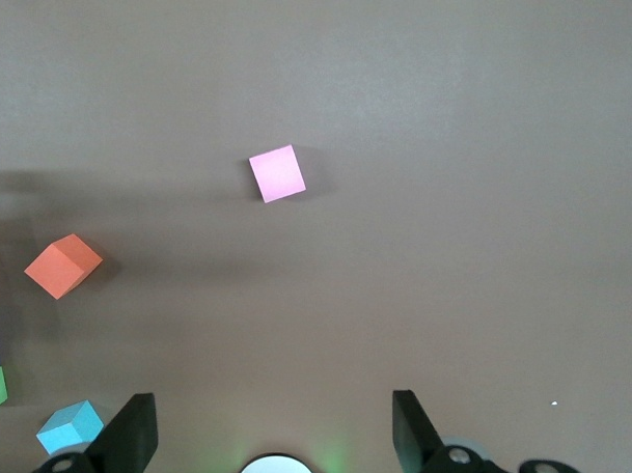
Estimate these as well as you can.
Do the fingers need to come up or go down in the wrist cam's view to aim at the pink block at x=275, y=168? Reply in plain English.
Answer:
To aim directly at the pink block at x=275, y=168, the end effector must shift, in its own camera frame, up.
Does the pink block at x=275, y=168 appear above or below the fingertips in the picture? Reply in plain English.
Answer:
In the picture, the pink block at x=275, y=168 is above the fingertips.
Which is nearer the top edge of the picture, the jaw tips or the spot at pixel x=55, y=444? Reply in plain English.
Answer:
The jaw tips are closer to the top edge than the spot at pixel x=55, y=444.
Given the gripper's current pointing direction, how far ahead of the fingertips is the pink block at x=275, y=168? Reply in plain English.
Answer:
In the pointing direction, the distance still to close between the jaws and the pink block at x=275, y=168 is 38.7 cm.
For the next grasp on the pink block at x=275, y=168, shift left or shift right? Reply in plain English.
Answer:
Relative to my fingers, the pink block at x=275, y=168 is on my left.
